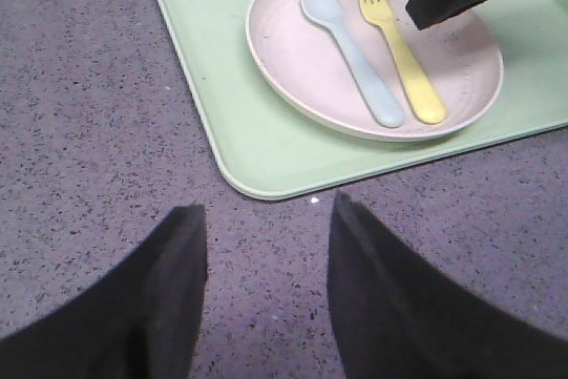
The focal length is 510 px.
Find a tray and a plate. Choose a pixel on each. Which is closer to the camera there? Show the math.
Tray: pixel (272, 151), depth ≈ 34.7 cm
Plate: pixel (298, 57), depth ≈ 40.5 cm
Comparison: 34.7 < 40.5
Answer: tray
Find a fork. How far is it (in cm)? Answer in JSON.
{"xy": [428, 108], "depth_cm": 37.5}
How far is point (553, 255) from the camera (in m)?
0.322
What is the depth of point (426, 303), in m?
0.074
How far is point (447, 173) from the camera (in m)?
0.354
